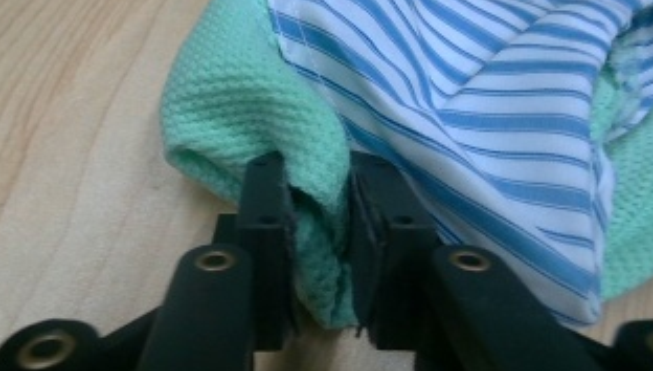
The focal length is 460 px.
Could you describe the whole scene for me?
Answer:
Crumpled fabric lies on a pale surface with a wood grain, part of it textured mint green and part of it white with blue stripes. Black gripper fingers with brass-coloured round fittings reach in from the bottom of the view. A fold of the green fabric sits between the fingertips.
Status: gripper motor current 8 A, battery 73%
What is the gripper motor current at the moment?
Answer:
The gripper motor current is 8 A.
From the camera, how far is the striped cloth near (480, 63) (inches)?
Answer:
5.3
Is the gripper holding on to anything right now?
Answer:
Yes, it has a fold of the mint-green fabric between its fingers.
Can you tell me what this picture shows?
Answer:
A black gripper is closed around a fold of textured mint-green fabric, next to blue and white striped fabric on a light wood surface.
